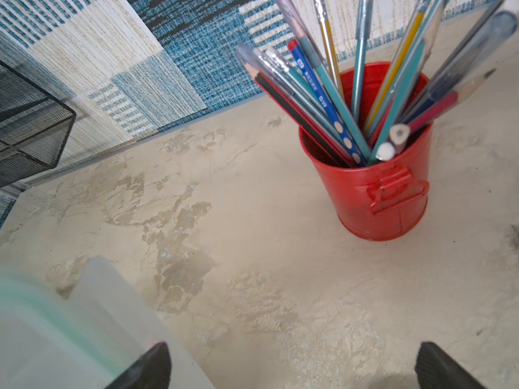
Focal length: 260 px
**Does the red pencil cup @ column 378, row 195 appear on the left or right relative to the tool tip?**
right

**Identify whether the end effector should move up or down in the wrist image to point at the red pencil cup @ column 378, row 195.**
up

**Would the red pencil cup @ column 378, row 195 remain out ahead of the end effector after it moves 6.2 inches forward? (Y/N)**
N

